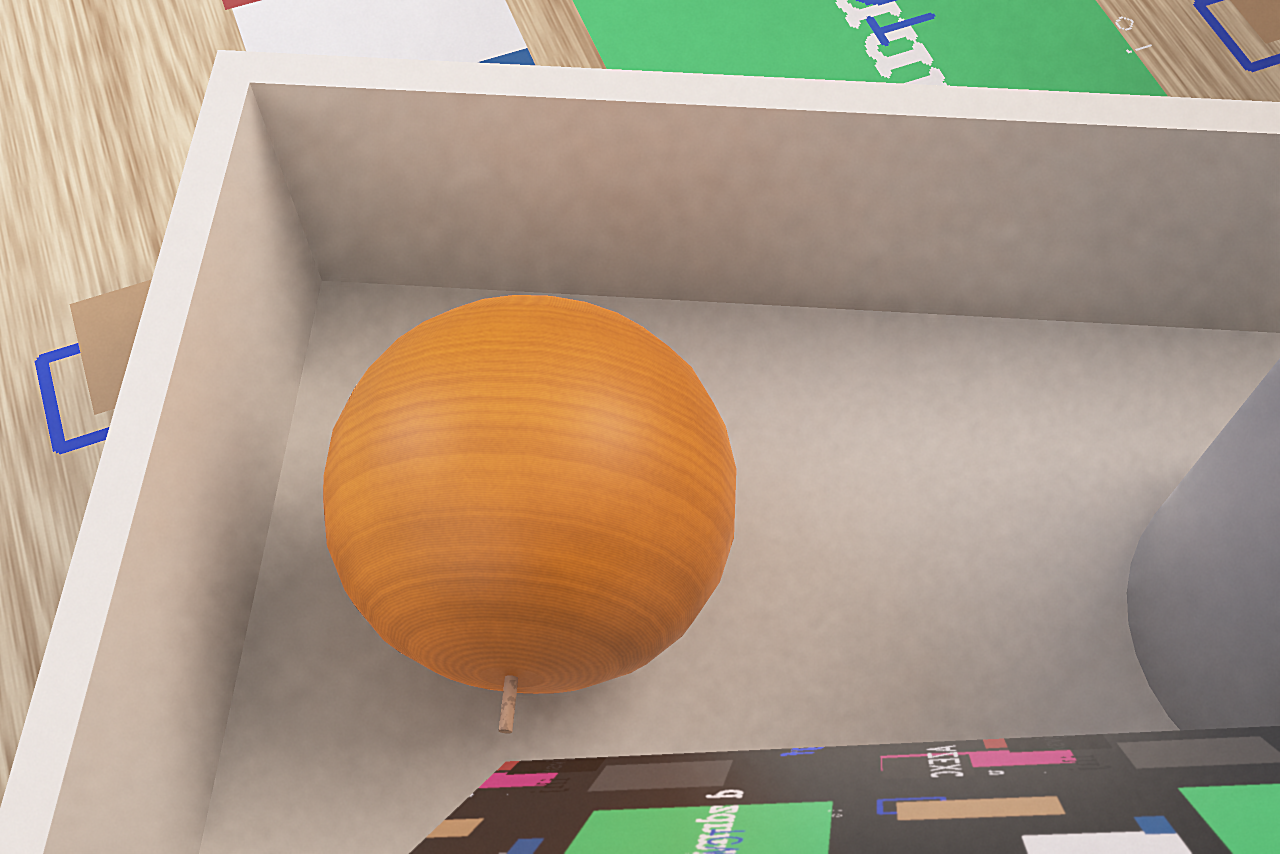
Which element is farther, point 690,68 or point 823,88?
point 690,68

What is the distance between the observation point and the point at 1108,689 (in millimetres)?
292

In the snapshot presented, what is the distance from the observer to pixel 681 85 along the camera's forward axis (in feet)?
0.92

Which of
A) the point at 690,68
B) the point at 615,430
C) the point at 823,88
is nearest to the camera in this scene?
the point at 615,430

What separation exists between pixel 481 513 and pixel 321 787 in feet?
0.29

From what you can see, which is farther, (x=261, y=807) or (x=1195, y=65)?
(x=1195, y=65)

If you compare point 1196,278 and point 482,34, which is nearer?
point 1196,278

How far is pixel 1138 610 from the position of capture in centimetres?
29.3

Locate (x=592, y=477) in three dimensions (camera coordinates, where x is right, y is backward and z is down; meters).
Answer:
(-0.008, -0.231, 0.009)

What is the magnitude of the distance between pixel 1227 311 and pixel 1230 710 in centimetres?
10.8

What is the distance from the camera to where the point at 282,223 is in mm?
307

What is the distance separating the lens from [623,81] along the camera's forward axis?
279 millimetres

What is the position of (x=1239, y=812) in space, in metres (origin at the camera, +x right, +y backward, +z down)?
(0.069, -0.156, 0.045)

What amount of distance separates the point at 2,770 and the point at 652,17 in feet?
0.85

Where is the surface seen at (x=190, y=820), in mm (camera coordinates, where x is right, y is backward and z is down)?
(-90, -269, 79)

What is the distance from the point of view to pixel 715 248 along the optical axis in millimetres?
320

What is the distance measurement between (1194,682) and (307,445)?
7.98 inches

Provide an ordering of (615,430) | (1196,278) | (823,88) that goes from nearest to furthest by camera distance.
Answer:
(615,430) < (823,88) < (1196,278)

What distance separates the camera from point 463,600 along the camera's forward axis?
23.4cm

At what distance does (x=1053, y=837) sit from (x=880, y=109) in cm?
16.6

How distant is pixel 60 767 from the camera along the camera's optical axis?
0.695 feet

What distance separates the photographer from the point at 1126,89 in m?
0.38

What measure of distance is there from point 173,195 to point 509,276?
9.8 centimetres
